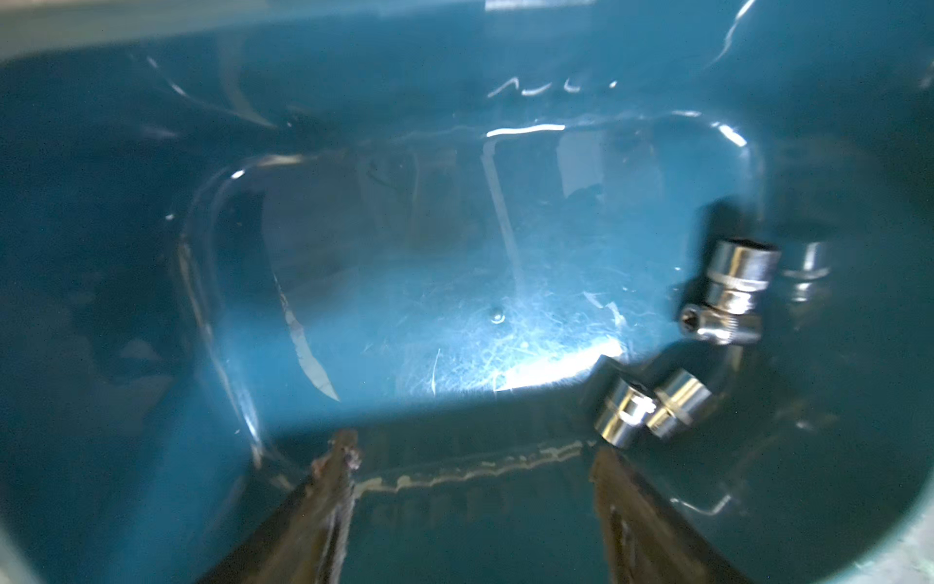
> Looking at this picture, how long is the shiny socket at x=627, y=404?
26 millimetres
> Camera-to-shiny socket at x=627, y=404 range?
139 millimetres
